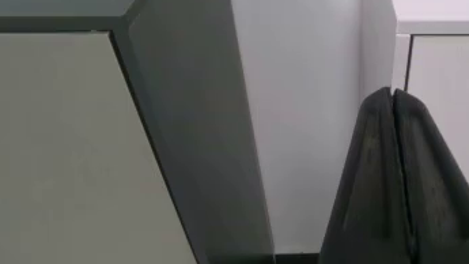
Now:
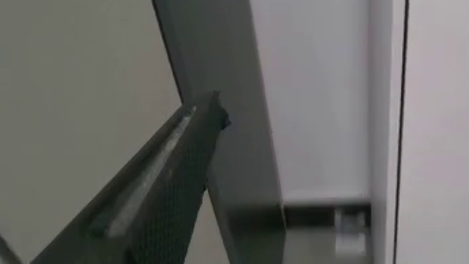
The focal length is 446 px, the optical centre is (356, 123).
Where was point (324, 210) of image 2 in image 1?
[310, 254]
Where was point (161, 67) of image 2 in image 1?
[193, 257]
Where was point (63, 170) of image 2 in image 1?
out of view
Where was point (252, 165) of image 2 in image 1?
[252, 253]
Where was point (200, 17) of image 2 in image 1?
[217, 181]
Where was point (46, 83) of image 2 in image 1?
out of view
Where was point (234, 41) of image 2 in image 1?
[239, 163]
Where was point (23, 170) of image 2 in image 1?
out of view
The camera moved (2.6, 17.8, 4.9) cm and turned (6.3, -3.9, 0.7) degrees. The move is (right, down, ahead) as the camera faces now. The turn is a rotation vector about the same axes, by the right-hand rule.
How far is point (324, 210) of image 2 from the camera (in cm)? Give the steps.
Same point in image 1: (310, 254)
Lens distortion: small
Without the rotation = (310, 254) rotated by (-6.3, 3.9, -0.7) degrees = (341, 309)
Shift in y = 309 − 210 = 99 px
Pixels from centre = 309 − 123 = 186 px
Depth = (focal length × move down − pixels from centre × move ahead) / shift = (446 × 17.8 − 186 × 4.9) / 99 = (7938.8 − 911.4) / 99 = 7027.4 / 99 = 71.0 cm
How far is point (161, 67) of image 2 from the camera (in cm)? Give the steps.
Same point in image 1: (193, 257)
Lens distortion: small
Without the rotation = (193, 257) rotated by (-6.3, 3.9, -0.7) degrees = (223, 311)
Shift in y = 311 − 67 = 244 px
Pixels from centre = 311 − 123 = 188 px
Depth = (focal length × move down − pixels from centre × move ahead) / shift = (446 × 17.8 − 188 × 4.9) / 244 = (7938.8 − 921.2) / 244 = 7017.6 / 244 = 28.8 cm
